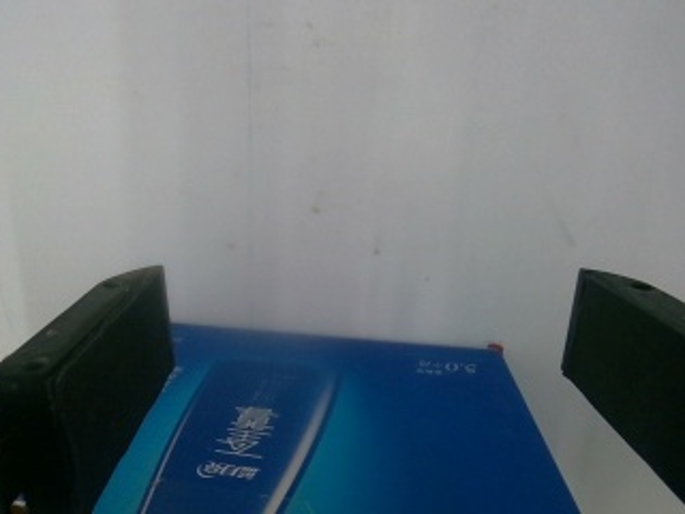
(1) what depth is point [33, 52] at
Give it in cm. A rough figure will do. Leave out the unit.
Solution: 27
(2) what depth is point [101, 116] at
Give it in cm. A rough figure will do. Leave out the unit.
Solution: 28
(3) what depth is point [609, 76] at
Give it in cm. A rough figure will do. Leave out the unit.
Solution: 25
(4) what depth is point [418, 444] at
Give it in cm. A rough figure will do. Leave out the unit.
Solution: 21
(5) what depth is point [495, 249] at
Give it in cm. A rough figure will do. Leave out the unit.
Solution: 28
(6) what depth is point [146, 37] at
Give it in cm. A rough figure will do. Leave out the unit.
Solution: 27
